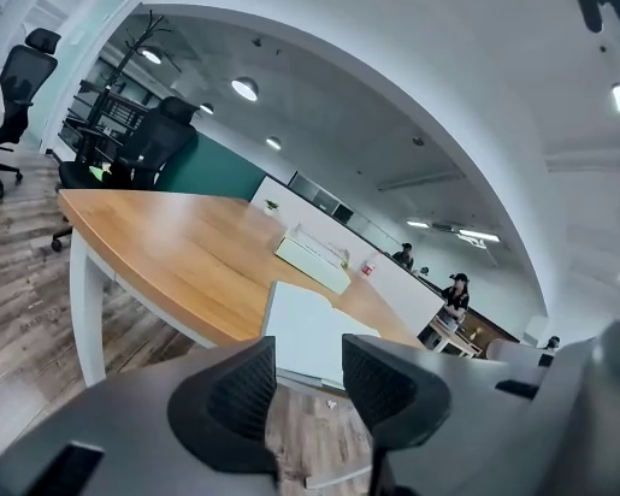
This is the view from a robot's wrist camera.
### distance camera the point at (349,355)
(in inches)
3.5 inches.

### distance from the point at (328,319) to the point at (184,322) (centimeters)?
24.1 centimeters.

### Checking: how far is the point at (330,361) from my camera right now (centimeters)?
21.7 centimeters.

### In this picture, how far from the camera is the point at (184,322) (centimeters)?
17.1 centimeters.

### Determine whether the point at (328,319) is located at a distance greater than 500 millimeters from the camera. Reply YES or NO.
NO.

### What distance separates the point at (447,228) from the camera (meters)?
4.447 meters.

